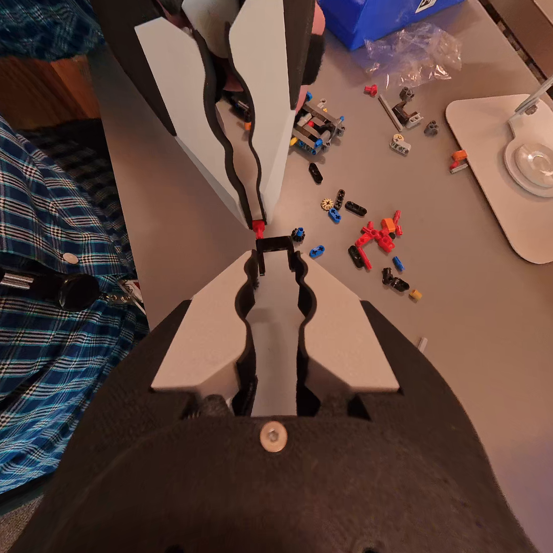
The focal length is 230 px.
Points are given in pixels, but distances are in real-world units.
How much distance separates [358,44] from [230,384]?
1.394 ft

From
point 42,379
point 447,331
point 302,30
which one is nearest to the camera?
point 302,30

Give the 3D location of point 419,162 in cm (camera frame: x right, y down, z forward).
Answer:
(16.8, -13.4, 27.3)

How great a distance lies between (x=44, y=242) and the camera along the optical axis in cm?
16.9

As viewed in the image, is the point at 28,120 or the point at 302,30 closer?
the point at 302,30

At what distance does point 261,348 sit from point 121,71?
1.085 feet

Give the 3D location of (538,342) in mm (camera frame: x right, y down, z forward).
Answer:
(260, 66, 231)

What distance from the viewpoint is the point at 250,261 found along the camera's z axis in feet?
0.393

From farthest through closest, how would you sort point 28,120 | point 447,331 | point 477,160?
point 28,120 → point 477,160 → point 447,331

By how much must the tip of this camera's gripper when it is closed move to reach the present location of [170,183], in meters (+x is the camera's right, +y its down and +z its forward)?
(-0.104, -0.076, 0.075)

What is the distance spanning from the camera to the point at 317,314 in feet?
0.284

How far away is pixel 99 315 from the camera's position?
20.9 centimetres

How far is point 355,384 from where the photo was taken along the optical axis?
2.51 inches

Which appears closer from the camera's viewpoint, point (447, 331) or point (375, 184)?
point (447, 331)

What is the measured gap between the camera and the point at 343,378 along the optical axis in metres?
0.065

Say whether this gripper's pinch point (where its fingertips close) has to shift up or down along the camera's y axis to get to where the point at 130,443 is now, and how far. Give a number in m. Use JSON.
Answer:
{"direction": "down", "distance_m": 0.052}

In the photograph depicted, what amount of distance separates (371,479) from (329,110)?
335 mm

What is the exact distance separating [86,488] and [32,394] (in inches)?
7.43

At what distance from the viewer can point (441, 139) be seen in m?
0.286

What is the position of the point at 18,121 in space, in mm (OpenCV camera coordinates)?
(-560, -337, 503)

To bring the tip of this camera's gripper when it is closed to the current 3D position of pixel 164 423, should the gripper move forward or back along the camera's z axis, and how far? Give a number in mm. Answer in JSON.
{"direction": "back", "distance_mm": 97}

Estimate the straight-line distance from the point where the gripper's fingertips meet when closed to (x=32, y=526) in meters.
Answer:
0.133

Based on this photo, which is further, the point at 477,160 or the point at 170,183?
the point at 477,160

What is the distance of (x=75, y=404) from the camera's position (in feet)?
0.774

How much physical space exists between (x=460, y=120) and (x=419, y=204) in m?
0.143

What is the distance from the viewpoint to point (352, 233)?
0.238m

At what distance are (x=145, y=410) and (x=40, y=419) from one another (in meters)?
0.221
